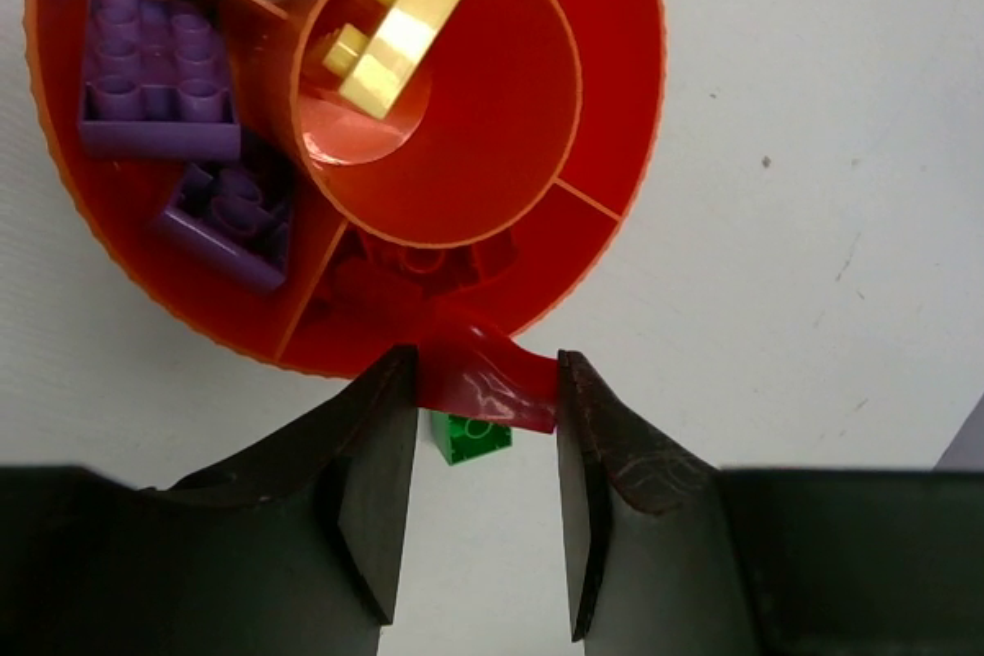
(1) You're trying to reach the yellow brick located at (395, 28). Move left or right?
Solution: left
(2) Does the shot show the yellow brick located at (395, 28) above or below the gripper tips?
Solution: above
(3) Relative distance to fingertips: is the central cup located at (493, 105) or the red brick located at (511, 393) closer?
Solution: red brick
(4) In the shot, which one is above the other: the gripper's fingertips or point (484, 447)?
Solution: the gripper's fingertips
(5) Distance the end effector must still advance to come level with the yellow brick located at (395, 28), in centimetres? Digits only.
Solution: 2.9
